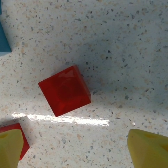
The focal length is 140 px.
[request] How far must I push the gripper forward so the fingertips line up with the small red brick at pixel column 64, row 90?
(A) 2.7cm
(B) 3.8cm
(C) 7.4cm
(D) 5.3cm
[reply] (A)
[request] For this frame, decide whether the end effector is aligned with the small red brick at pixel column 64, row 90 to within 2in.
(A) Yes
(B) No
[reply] (A)
